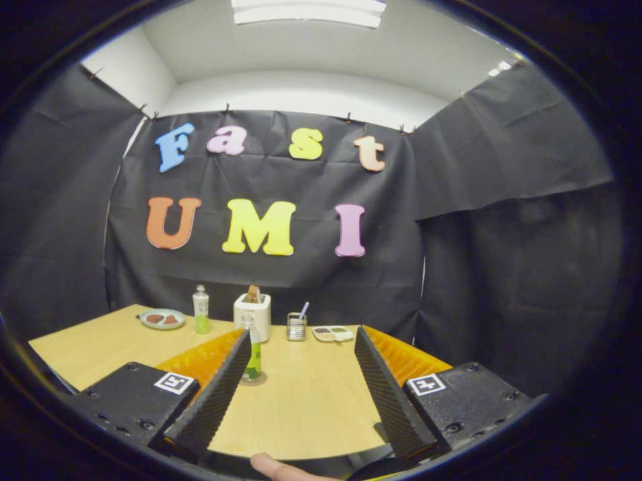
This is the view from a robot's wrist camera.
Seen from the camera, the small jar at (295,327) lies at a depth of seventy-six centimetres.
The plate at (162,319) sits sixty-four centimetres from the camera.
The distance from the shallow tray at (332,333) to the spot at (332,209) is sixty-eight centimetres.
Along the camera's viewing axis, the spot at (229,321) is eighty-nine centimetres out.
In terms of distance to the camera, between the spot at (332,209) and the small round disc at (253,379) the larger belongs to the spot at (332,209).
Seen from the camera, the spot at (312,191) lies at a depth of one hundred nine centimetres.
